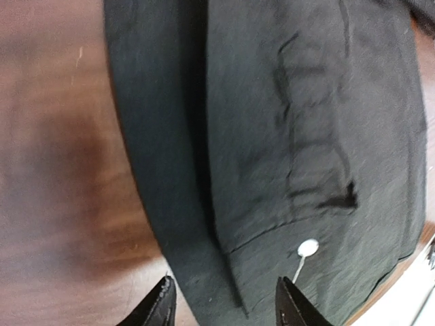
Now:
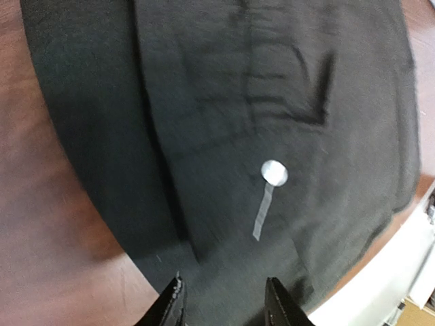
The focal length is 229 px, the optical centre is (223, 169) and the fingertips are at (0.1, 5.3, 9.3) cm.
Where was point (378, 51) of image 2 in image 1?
[398, 119]
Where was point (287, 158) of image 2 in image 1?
[320, 235]
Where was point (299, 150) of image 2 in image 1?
[331, 229]
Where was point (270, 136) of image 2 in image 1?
[307, 222]
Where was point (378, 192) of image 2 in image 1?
[386, 243]
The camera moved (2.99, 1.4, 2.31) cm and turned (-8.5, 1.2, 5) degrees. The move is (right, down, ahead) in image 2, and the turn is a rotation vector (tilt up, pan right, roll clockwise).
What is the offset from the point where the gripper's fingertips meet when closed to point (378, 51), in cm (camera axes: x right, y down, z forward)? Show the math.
Same point in image 1: (398, 119)
Lens distortion: too large to triangulate
Depth: about 16.3 cm
Right of the camera: about 14.8 cm
Down from the camera: about -11.2 cm
From the fingertips = (right, down, depth) - fingertips = (14.8, -11.2, 16.3) - (0.1, 5.3, 9.3) = (14.7, -16.5, 7.0) cm
If I closed now, would that point be between the fingertips? no
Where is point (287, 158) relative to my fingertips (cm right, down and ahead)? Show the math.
Same point in image 1: (320, 235)
Lens distortion: too large to triangulate
Depth: about 13.2 cm
Right of the camera = (x - centre x) * depth / focal length = (287 - 223) * 13.2 / 229 = 3.7 cm
Down from the camera = (y - centre y) * depth / focal length = (158 - 169) * 13.2 / 229 = -0.6 cm
From the fingertips = (right, down, depth) - fingertips = (3.7, -0.6, 13.2) - (0.1, 5.3, 9.3) = (3.6, -5.9, 3.9) cm
If I closed now, would that point be between the fingertips? no
